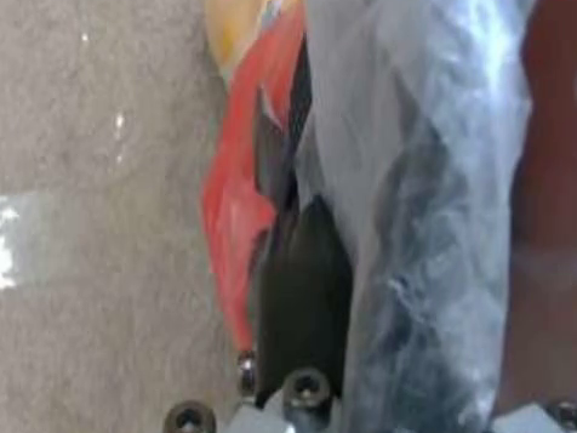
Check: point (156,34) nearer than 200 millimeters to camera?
no
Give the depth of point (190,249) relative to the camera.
about 377 millimeters
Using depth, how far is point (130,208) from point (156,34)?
about 85 millimeters
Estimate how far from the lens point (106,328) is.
about 363 millimeters
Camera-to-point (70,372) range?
about 356 millimeters
